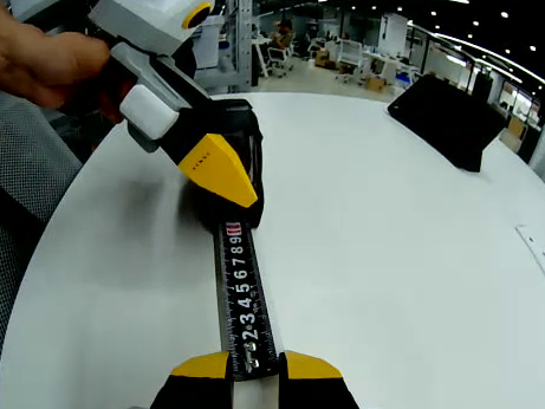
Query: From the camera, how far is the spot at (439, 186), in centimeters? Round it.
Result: 28 centimeters
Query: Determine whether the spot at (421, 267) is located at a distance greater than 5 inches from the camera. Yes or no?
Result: Yes
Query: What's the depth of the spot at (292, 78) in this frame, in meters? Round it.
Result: 3.39 meters
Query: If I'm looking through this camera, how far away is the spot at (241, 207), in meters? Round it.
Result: 0.18 meters
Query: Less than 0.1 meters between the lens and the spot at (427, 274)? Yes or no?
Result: No
